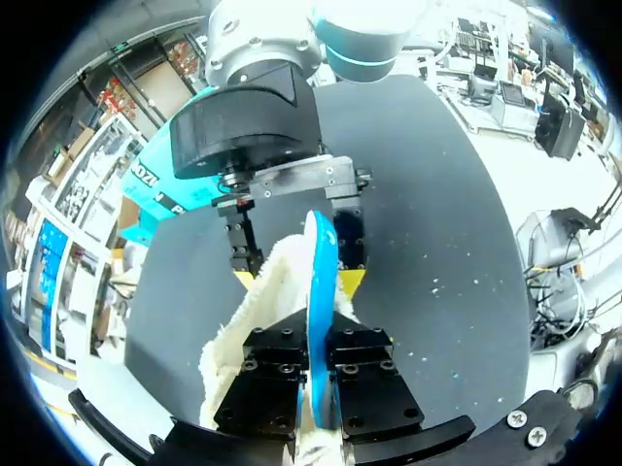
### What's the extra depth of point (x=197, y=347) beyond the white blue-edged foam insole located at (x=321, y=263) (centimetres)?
10.5

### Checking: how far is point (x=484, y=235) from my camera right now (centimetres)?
16.4

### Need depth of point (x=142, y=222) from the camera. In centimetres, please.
109.2

